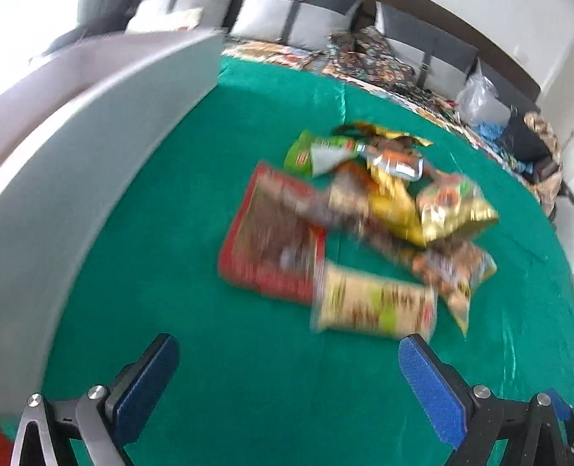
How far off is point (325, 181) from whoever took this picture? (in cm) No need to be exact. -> Close to 27cm.
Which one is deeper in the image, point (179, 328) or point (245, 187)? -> Probably point (245, 187).
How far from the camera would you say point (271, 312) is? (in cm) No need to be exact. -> 17cm.
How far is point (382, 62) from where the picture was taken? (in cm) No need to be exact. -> 83cm from the camera.
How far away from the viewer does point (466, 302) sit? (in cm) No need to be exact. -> Looks like 19cm.
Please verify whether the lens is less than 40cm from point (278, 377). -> yes
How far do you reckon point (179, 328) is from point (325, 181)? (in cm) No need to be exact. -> They're about 20cm apart.
